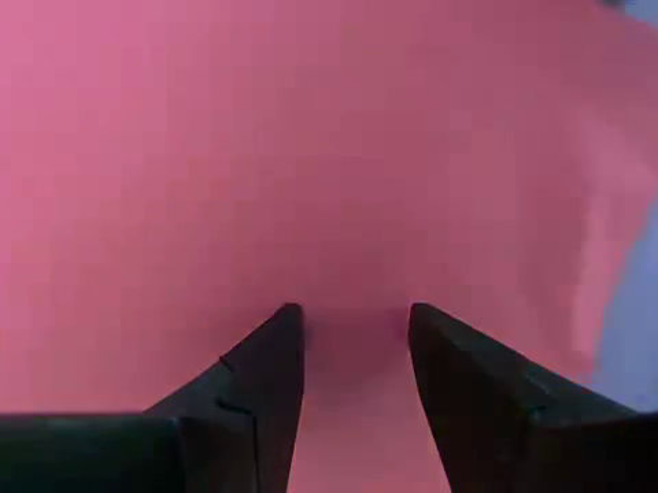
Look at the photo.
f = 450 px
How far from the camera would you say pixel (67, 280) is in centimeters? 10.1cm
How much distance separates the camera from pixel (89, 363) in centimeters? 10.2cm
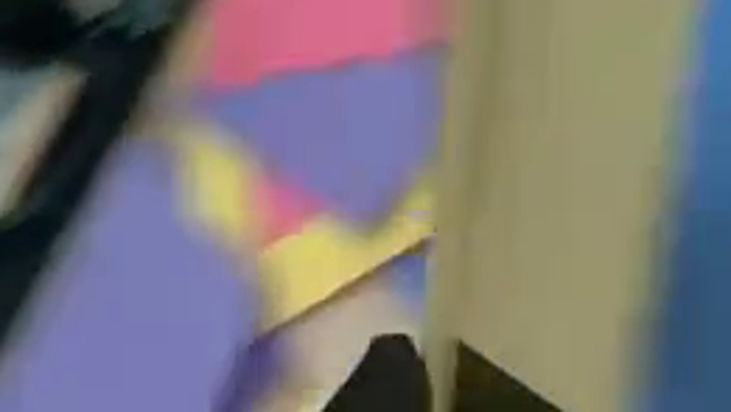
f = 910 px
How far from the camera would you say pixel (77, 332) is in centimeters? 60.6cm
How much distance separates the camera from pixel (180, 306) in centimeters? 53.4cm
